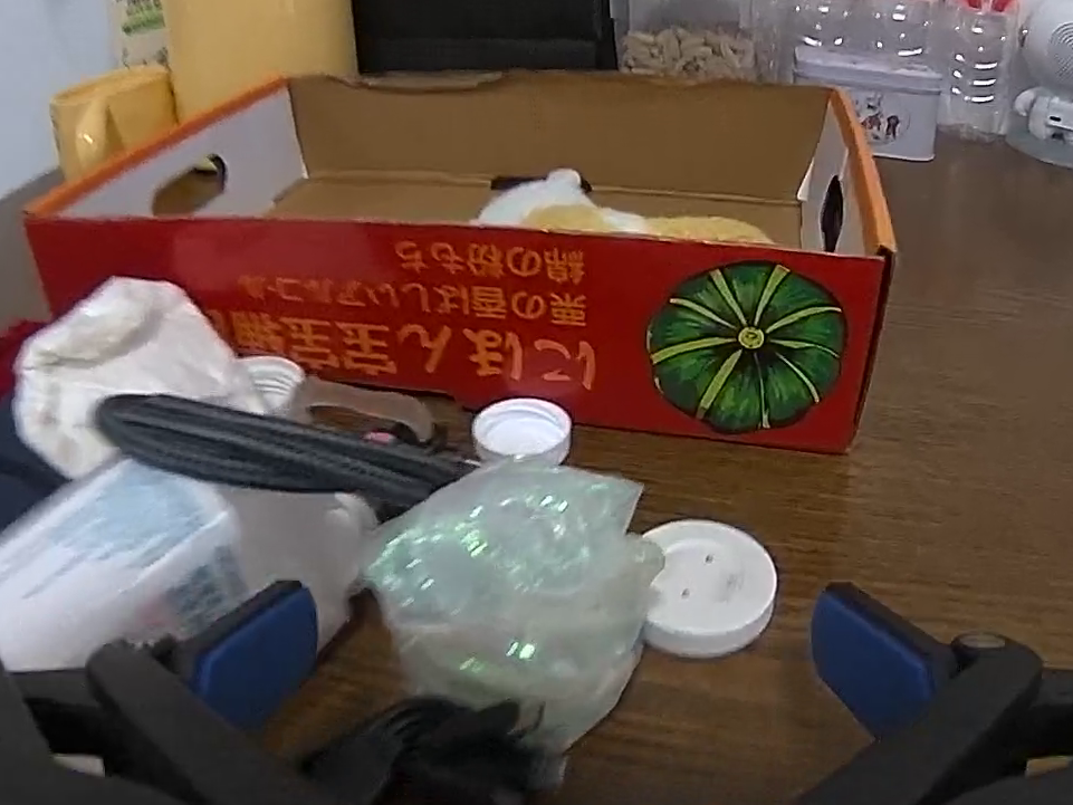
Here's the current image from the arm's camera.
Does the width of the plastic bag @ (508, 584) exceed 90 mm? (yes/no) No.
